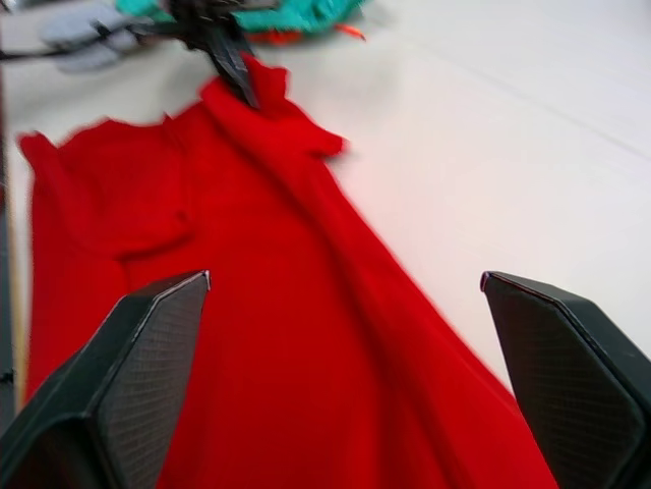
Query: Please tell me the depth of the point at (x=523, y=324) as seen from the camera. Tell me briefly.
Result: 0.082 m, roughly.
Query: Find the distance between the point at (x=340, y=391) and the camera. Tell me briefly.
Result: It's about 0.175 m away.
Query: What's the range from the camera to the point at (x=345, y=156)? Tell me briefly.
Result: It's 0.295 m away.
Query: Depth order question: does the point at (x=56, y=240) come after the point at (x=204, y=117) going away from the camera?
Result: no
